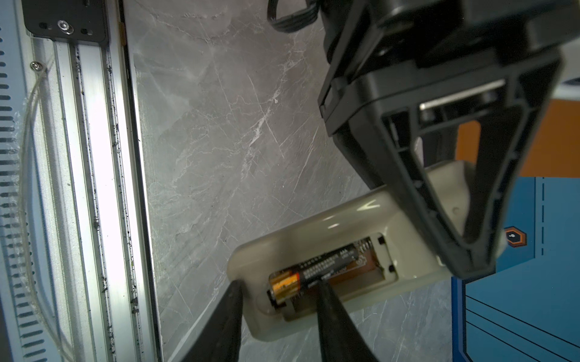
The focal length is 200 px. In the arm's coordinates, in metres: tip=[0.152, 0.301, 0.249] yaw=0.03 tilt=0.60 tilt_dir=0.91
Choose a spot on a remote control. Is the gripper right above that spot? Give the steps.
Remote control: pixel (329, 225)
Where the gripper would land: (280, 290)
Gap right in the picture ≈ 0.024 m
Gap up in the picture ≈ 0.027 m
Picture right, in the arm's axes = (cos(yaw), sin(yaw)) = (cos(0.03), sin(0.03)) = (1.000, 0.030)
Picture up, in the arm's axes = (-sin(yaw), cos(yaw)) = (-0.030, 1.000)
Move = gap right × picture right + gap up × picture up = 0.024 × (1.000, 0.030) + 0.027 × (-0.030, 1.000) = (0.023, 0.028) m
Target = tip + move = (0.152, 0.301) + (0.023, 0.028) = (0.175, 0.329) m
Distance to move = √(0.023² + 0.028²) = 0.036 m
Lined up (within 0.02 m)? 0.036 ≥ 0.02, so no
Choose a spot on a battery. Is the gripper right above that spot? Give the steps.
Battery: pixel (326, 263)
Where the gripper would land: (280, 290)
Gap right in the picture ≈ 0.020 m
Gap up in the picture ≈ 0.011 m
Picture right, in the arm's axes = (cos(yaw), sin(yaw)) = (cos(0.03), sin(0.03)) = (1.000, 0.030)
Picture up, in the arm's axes = (-sin(yaw), cos(yaw)) = (-0.030, 1.000)
Move = gap right × picture right + gap up × picture up = 0.020 × (1.000, 0.030) + 0.011 × (-0.030, 1.000) = (0.020, 0.012) m
Target = tip + move = (0.152, 0.301) + (0.020, 0.012) = (0.172, 0.313) m
Distance to move = √(0.020² + 0.012²) = 0.023 m
Lined up (within 0.02 m)? 0.023 ≥ 0.02, so no
